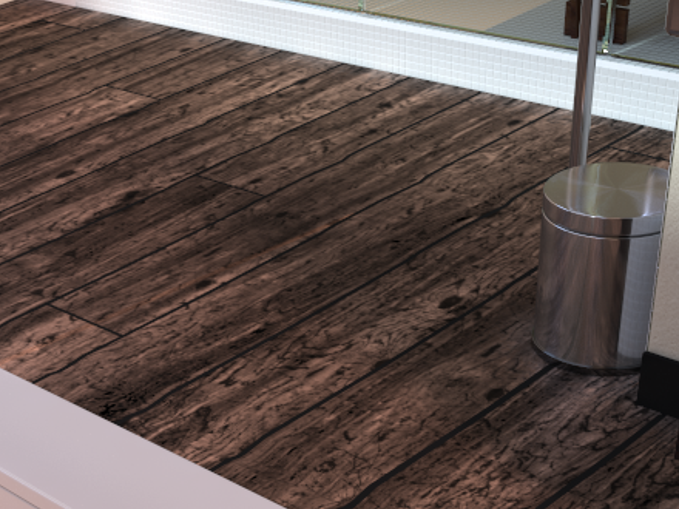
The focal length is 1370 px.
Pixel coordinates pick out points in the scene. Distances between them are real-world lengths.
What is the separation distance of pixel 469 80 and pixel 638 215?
140 centimetres

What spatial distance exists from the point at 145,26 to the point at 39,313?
69.1 inches

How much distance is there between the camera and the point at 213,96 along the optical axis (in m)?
3.49

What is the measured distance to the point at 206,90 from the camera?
354 cm

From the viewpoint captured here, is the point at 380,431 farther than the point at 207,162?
No

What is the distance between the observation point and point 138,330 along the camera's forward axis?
2.41 metres

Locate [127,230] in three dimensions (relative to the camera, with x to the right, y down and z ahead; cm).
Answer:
(-43, -5, 279)

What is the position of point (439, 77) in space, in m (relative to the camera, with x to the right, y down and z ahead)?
(0.24, -0.43, 3.49)

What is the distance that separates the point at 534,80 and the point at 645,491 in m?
1.54

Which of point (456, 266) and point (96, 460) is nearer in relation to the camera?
point (96, 460)

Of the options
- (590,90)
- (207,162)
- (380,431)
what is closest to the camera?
(380,431)

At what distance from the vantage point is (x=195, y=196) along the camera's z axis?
115 inches

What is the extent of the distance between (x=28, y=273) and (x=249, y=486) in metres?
0.86

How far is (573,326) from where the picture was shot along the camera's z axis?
220 cm

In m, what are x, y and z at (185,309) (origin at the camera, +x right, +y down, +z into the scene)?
(-0.28, 0.10, 2.47)

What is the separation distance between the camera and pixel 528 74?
10.9 feet

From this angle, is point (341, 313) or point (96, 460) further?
point (341, 313)

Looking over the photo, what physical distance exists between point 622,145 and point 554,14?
37cm

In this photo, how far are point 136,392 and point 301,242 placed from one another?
0.60m

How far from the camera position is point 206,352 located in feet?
7.65

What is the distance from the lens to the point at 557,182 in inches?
86.7

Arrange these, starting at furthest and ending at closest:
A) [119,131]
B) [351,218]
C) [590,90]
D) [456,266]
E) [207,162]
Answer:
[119,131]
[207,162]
[351,218]
[456,266]
[590,90]

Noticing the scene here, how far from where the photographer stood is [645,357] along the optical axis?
6.87 ft
